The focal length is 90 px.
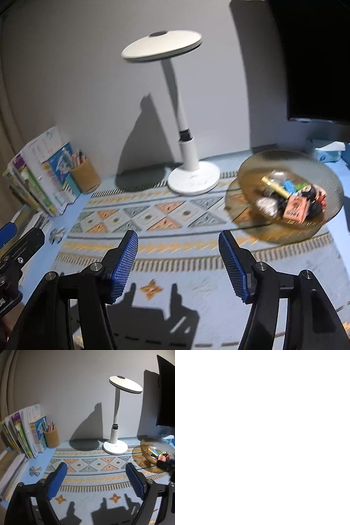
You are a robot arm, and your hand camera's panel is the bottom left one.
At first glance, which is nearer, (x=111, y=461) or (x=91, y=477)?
(x=91, y=477)

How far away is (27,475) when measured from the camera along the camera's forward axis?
332 millimetres

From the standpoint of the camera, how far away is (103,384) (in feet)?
1.462

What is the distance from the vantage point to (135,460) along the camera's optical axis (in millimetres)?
402

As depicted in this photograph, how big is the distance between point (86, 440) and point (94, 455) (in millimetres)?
169

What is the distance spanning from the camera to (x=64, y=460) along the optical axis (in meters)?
0.446

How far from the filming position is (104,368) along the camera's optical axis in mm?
395

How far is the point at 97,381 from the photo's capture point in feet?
1.433

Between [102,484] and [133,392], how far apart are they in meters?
0.380

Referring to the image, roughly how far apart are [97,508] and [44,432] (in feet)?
1.649

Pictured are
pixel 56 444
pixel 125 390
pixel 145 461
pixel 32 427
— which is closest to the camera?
pixel 125 390

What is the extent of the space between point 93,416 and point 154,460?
0.436 m

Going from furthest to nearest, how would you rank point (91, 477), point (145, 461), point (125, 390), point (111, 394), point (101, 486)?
1. point (111, 394)
2. point (145, 461)
3. point (91, 477)
4. point (101, 486)
5. point (125, 390)

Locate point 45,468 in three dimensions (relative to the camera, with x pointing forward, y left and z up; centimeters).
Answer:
(38.8, 21.8, -15.7)

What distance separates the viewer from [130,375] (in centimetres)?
39.7

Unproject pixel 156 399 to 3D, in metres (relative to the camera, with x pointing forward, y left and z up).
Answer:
(0.443, -0.502, 0.296)

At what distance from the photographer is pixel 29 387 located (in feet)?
1.453

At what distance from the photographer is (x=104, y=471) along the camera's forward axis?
364 millimetres

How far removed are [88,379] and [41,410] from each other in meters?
0.374

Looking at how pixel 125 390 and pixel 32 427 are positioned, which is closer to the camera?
pixel 125 390

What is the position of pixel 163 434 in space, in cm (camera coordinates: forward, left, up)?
(53.1, -64.6, 3.3)

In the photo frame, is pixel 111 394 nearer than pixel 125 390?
No

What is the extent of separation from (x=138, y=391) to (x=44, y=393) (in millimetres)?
544
